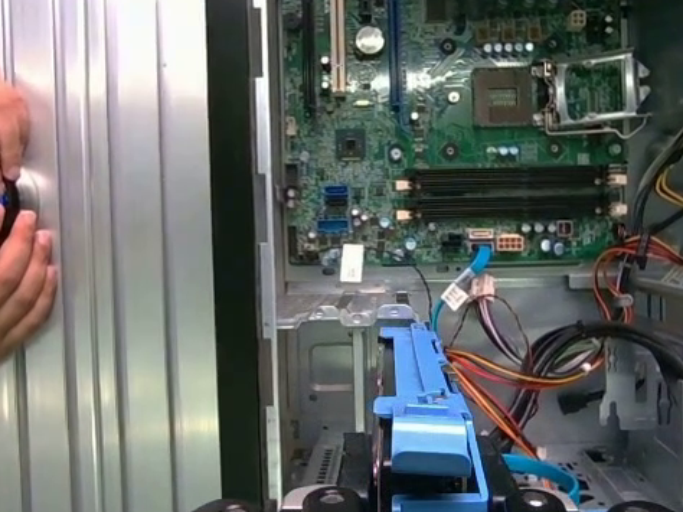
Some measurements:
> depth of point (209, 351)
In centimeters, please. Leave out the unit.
44.2
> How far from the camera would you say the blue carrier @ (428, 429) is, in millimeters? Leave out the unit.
127
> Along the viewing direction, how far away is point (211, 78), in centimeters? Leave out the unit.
25.7
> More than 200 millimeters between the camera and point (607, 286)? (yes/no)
Yes.
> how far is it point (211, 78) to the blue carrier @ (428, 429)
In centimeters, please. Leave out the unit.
19.2
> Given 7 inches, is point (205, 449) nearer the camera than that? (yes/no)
No.
